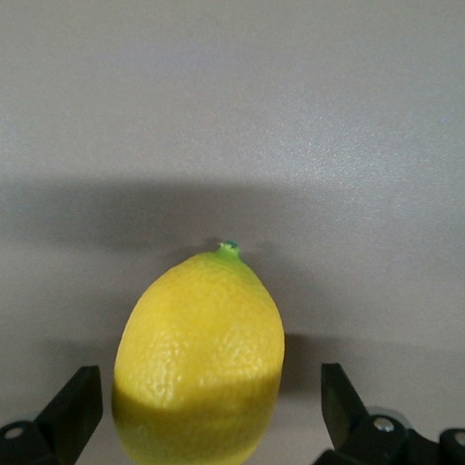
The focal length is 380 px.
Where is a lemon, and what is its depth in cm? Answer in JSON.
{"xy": [201, 356], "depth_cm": 12.6}
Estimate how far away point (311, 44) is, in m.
0.17
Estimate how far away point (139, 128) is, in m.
0.17
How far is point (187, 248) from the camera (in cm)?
18.0
